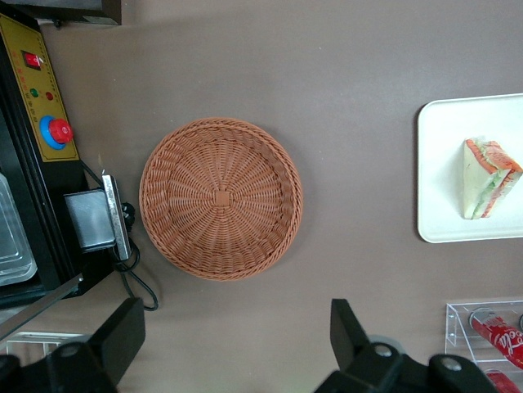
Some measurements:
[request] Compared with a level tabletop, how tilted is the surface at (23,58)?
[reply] approx. 86°
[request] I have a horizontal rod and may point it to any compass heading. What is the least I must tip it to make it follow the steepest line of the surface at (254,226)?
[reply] approx. 1°
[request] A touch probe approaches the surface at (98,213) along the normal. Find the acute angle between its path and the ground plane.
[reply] approx. 74°
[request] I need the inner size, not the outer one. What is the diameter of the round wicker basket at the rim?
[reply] approx. 27.3cm
